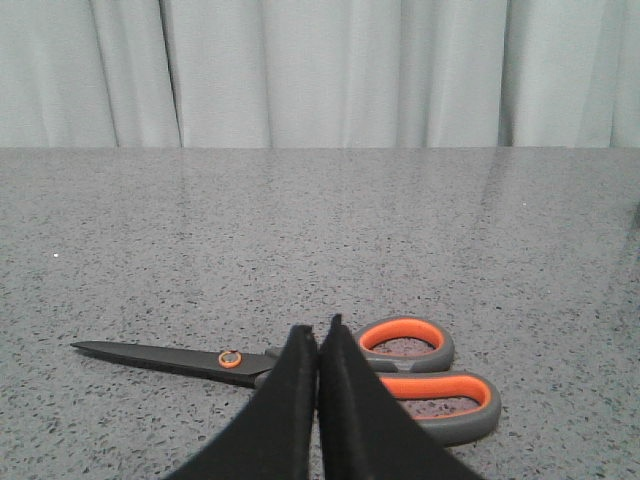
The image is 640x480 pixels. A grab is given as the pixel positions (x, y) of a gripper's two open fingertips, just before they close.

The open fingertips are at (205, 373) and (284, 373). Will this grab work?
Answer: No

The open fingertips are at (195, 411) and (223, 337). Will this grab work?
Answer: Yes

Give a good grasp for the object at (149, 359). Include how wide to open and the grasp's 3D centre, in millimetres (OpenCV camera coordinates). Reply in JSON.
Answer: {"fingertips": [[168, 406], [186, 331]], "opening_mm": 52, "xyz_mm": [-68, 69, 237]}

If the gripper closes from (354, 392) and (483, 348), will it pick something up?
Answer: Yes

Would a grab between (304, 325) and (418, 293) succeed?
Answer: No

